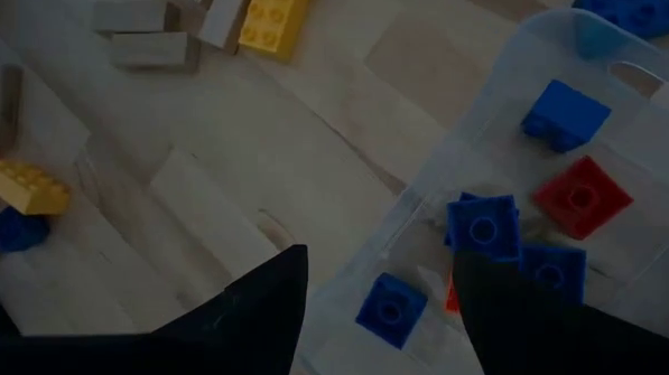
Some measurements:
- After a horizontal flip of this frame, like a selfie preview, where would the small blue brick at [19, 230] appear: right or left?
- Right.
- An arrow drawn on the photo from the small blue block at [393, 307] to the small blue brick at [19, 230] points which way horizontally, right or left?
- Left.
